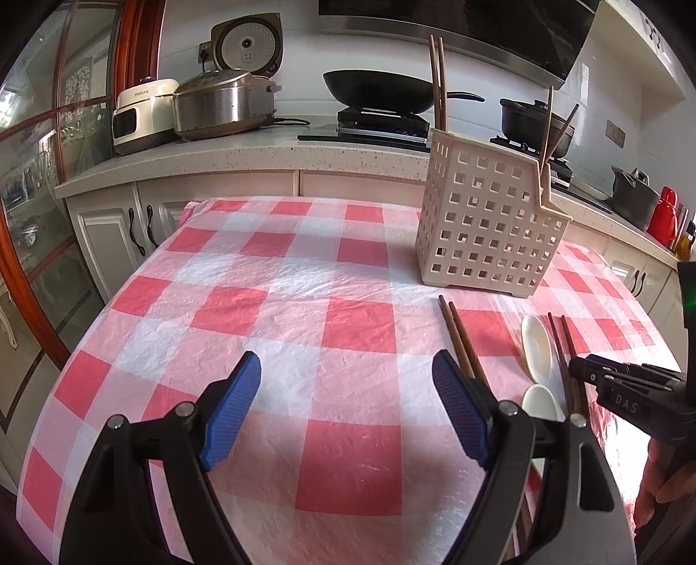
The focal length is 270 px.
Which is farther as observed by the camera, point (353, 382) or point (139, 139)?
point (139, 139)

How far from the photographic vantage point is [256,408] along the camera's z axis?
14.9 centimetres

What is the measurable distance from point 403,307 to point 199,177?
42.7cm

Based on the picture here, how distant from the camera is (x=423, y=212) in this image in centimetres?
27.7

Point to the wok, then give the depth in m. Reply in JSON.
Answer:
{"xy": [378, 88], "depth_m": 0.466}

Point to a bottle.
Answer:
(663, 214)

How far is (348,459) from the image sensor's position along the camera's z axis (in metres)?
0.128

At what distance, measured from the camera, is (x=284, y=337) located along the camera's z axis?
19.8 centimetres

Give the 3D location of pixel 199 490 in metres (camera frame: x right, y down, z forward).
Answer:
(-0.034, 0.047, 0.041)

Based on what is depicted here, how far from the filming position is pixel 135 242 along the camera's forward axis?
49.5 cm

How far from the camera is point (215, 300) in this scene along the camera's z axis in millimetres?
223

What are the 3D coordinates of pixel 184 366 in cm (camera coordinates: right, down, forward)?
(-11.8, 5.9, 16.4)

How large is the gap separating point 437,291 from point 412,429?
0.487 ft

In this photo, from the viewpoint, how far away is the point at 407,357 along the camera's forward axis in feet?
0.626

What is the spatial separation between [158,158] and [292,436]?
0.525 metres

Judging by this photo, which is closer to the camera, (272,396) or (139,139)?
(272,396)

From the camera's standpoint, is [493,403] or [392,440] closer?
[493,403]

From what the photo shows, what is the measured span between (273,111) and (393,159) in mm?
543

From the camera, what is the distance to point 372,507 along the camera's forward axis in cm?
10.5
